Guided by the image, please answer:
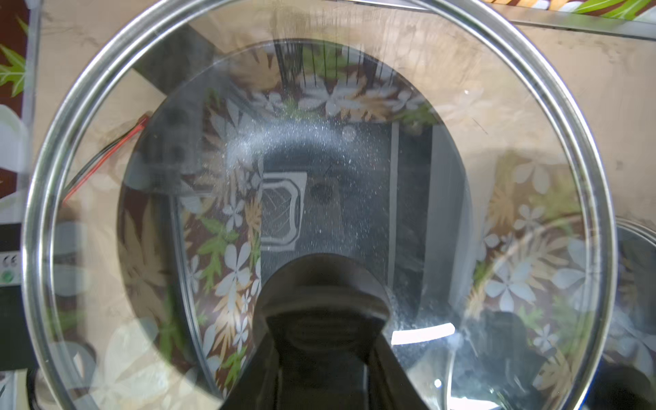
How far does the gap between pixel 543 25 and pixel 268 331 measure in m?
0.549

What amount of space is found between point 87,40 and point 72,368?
0.354m

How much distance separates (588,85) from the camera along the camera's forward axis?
0.348m

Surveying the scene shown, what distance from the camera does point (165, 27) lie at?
0.099 meters

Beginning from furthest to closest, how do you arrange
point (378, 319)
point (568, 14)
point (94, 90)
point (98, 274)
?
point (568, 14)
point (98, 274)
point (94, 90)
point (378, 319)

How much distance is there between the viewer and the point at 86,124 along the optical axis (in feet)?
0.359

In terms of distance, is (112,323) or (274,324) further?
(112,323)

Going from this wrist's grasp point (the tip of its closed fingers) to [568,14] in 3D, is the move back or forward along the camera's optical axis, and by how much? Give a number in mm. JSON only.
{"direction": "forward", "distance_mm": 271}

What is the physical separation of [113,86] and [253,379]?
0.458 feet

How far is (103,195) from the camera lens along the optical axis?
10.60 inches

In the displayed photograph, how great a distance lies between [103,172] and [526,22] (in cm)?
62.6

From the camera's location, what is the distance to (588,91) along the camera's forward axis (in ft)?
1.140

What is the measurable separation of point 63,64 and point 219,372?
1.231 feet

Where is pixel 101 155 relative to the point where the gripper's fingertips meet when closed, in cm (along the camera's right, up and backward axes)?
(-26.5, 10.1, -17.5)

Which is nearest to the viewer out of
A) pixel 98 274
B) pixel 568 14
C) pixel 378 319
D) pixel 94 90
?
pixel 378 319

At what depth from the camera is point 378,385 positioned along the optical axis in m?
0.073

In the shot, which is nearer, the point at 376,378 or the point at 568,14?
the point at 376,378

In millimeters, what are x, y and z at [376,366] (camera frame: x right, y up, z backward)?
(17, -51, -76)

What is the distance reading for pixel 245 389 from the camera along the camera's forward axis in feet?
0.205

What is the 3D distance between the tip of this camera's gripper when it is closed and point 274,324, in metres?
0.030

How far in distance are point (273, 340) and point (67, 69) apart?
398 millimetres

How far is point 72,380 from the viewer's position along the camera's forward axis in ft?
0.316

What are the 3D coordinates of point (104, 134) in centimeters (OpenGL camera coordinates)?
(-26.3, 7.5, -27.3)

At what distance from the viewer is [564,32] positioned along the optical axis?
13.77 inches

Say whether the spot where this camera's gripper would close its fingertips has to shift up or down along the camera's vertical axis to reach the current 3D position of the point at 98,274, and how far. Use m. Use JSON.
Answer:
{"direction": "down", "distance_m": 0.029}

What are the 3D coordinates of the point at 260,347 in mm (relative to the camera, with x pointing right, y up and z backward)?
(-22, -46, -77)
